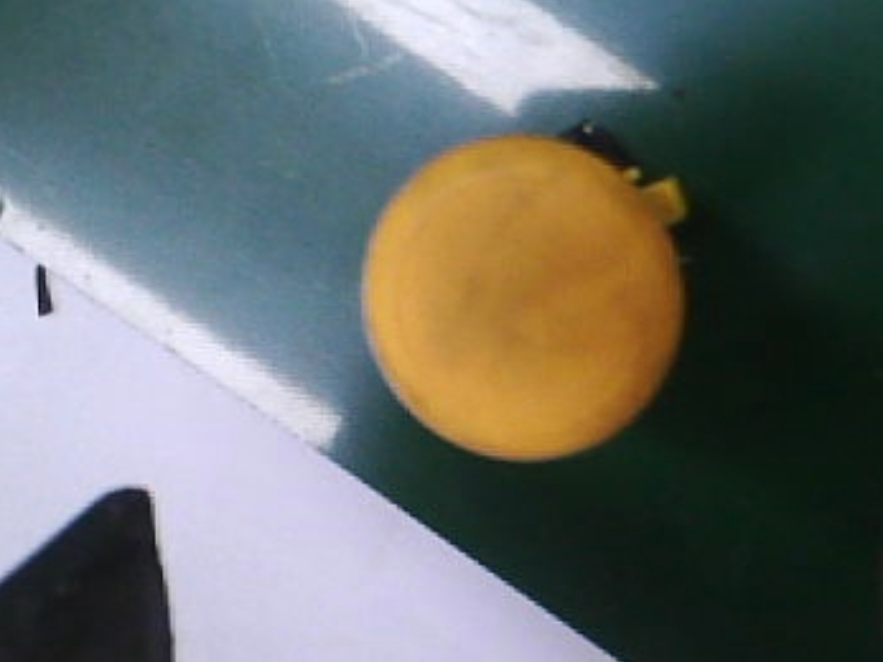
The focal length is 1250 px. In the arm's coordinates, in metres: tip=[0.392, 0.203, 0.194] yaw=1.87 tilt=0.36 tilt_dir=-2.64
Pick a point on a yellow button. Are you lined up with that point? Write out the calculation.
Yellow button: at (525, 299)
Where the gripper would land: (586, 412)
Gap right in the picture ≈ -0.003 m
Gap up in the picture ≈ 0.024 m
Picture right, in the arm's axes = (cos(yaw), sin(yaw)) = (cos(1.87), sin(1.87)) = (-0.295, 0.956)
Picture up, in the arm's axes = (-sin(yaw), cos(yaw)) = (-0.956, -0.295)
Move = gap right × picture right + gap up × picture up = -0.003 × (-0.295, 0.956) + 0.024 × (-0.956, -0.295) = (-0.022, -0.010) m
New position = tip + move = (0.392, 0.203) + (-0.022, -0.010) = (0.370, 0.193) m
Length of the move = √((-0.022)² + (-0.010)²) = 0.024 m
Lined up (within 0.02 m)? 0.024 ≥ 0.02, so no
